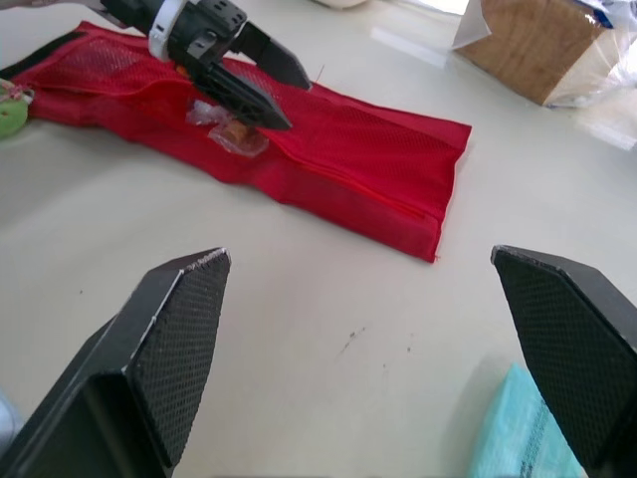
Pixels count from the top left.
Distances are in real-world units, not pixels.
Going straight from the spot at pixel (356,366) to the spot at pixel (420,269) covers 10 cm.
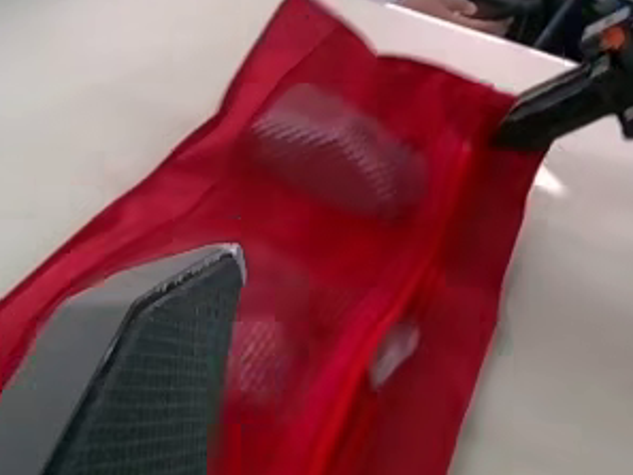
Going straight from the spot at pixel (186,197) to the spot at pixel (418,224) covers 11 cm.
